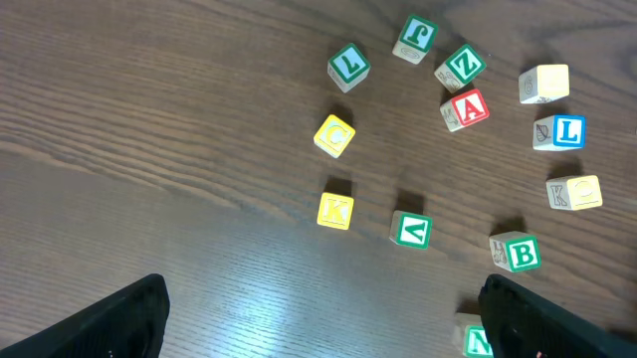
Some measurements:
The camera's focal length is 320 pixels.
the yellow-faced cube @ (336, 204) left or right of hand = right
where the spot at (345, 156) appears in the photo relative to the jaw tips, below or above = above
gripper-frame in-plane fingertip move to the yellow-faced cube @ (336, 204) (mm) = right: 15, down: 82
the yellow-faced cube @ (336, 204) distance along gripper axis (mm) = 191
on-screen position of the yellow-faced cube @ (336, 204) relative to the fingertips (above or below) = above
